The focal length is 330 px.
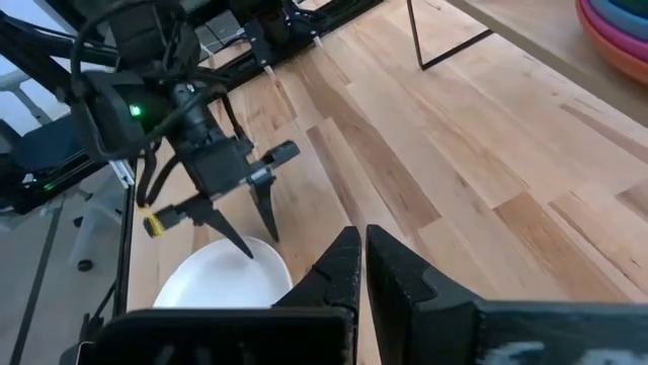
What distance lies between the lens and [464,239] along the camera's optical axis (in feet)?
1.05

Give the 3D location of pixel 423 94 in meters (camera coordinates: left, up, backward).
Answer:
(-0.127, 0.120, -0.450)

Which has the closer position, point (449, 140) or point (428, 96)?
point (449, 140)

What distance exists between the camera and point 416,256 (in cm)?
8.1

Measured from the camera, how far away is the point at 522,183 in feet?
1.09

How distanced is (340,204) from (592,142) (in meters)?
0.27

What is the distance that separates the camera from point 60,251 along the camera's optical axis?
2.01 metres

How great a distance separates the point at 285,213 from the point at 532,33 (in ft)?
1.02

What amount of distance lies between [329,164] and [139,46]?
24.8cm

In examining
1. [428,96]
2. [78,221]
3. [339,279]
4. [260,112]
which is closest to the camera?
[339,279]

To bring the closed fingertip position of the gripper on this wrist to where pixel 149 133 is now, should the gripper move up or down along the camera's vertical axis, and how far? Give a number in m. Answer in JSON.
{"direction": "up", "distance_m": 0.064}

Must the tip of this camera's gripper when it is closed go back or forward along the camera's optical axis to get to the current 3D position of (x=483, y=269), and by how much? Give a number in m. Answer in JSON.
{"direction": "forward", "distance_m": 0.191}

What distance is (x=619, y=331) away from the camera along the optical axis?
0.04m

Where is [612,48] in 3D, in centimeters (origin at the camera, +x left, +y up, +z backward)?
(-14.6, 7.0, -16.9)

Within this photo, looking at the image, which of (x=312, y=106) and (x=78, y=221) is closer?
(x=312, y=106)

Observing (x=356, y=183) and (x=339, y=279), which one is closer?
(x=339, y=279)

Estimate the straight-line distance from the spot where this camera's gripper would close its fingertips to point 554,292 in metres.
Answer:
0.25

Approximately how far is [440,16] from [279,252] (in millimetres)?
450

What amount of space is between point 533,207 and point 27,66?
2.354ft

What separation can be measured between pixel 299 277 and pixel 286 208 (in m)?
0.10

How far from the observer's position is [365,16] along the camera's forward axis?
619 millimetres

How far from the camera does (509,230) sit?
31.1 centimetres

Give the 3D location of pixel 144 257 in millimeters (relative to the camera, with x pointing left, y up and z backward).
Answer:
(267, -106, -468)

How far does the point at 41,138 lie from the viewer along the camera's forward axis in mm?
1642

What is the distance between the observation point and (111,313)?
1.395ft

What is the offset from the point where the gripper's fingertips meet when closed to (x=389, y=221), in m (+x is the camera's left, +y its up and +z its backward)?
(-0.054, -0.024, -0.252)

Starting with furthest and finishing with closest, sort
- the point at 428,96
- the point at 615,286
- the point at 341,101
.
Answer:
the point at 341,101, the point at 428,96, the point at 615,286
